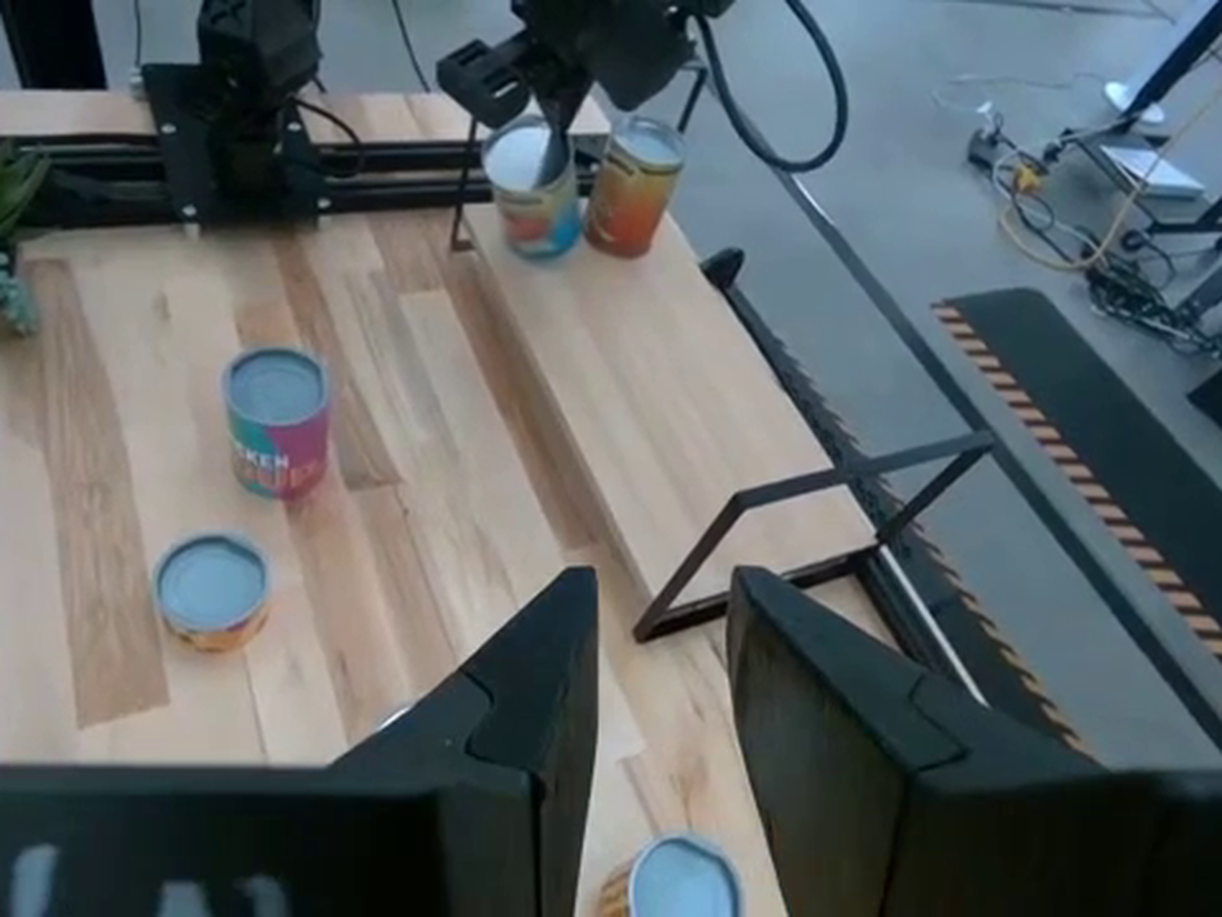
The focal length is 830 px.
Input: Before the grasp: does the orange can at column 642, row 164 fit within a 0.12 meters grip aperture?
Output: yes
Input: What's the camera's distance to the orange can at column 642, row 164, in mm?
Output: It's 665 millimeters away.
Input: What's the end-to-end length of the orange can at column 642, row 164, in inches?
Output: around 4.6 inches
